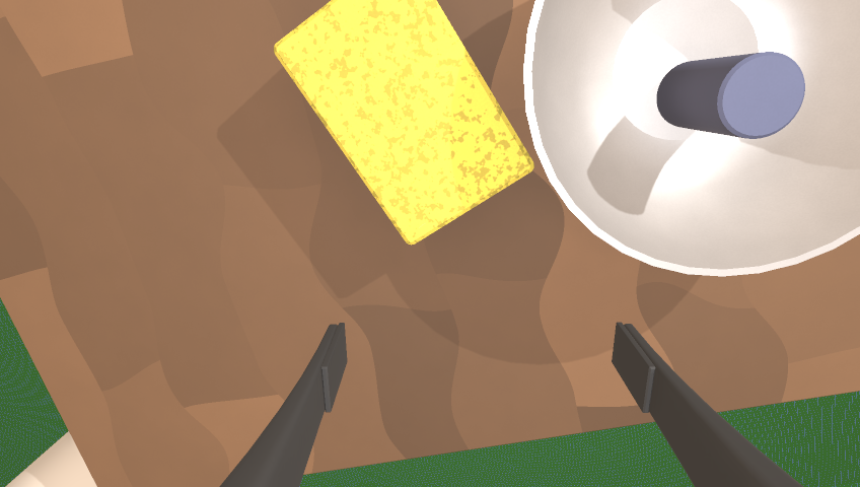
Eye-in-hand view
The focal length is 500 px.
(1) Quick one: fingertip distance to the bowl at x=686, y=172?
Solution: Distance is 0.166 metres.
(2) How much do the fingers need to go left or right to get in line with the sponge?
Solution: Roughly 0.025 metres to the left.
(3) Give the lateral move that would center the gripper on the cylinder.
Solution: Close to 0.094 metres to the right.
